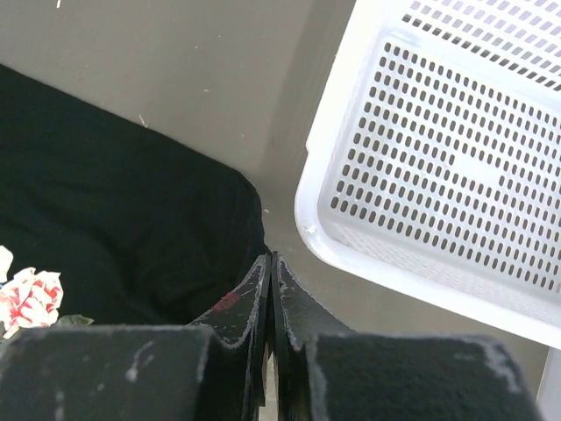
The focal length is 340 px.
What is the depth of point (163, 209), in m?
0.289
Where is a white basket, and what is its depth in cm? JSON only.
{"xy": [429, 193], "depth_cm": 32.3}
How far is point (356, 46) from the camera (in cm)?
21.7
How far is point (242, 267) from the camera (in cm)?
29.6
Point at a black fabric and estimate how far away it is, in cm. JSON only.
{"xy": [149, 227], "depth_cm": 28.6}
